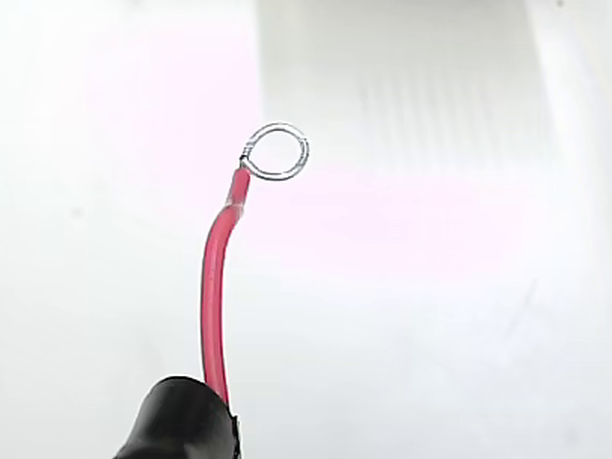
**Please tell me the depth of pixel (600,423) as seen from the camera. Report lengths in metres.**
Maybe 0.272 metres.

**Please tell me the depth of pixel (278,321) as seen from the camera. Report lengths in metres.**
Maybe 0.288 metres.

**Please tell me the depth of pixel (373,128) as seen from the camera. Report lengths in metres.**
Maybe 0.314 metres.

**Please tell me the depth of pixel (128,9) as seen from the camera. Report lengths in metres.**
Maybe 0.337 metres.

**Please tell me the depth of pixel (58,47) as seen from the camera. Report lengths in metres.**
Maybe 0.331 metres.

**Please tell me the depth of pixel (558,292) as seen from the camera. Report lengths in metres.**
Maybe 0.289 metres.

